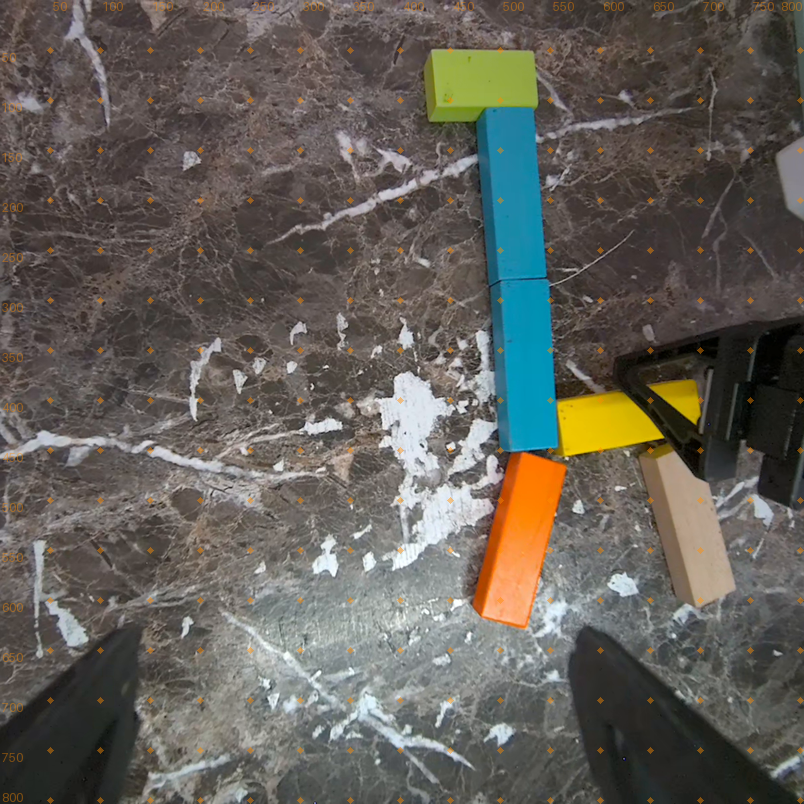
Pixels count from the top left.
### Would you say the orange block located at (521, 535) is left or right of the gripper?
Right.

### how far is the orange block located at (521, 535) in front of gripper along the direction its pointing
133 millimeters.

